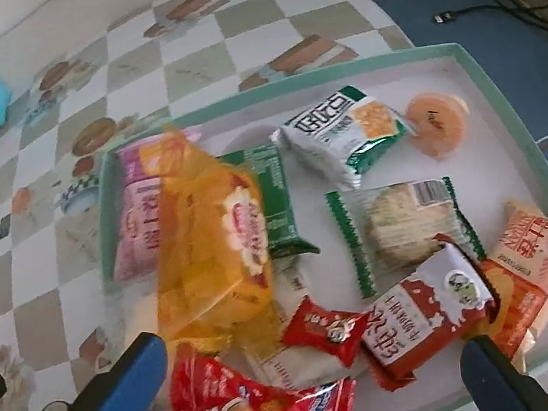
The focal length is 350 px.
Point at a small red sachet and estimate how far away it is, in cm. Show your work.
Location: (324, 327)
Edges: (291, 317), (361, 341)
Size in pixels = sqrt((361 - 291)**2 + (341 - 317)**2) = 74 px
Actual size ~ 3.7 cm
Depth = focal length * actual size / size in pixels = 350 * 3.7 / 74 = 17.5 cm
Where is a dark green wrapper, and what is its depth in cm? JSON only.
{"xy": [273, 194], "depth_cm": 20.4}
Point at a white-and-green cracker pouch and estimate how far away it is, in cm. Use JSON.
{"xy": [341, 133], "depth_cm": 20.8}
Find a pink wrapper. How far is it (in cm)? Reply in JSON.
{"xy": [134, 218], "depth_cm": 19.7}
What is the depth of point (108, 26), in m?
0.347
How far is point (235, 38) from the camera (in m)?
0.302
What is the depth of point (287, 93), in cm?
24.5
